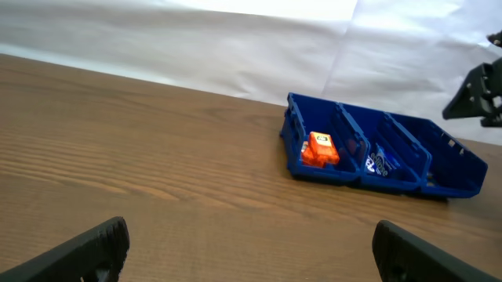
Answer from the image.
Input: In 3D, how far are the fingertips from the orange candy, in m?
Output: 0.330 m.
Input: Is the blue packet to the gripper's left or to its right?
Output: Right.
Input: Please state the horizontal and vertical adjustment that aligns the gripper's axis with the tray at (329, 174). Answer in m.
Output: Right by 0.110 m / down by 0.140 m.
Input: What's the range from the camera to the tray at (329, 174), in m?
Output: 0.382 m.
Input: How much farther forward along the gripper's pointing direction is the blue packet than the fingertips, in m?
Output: 0.325 m.
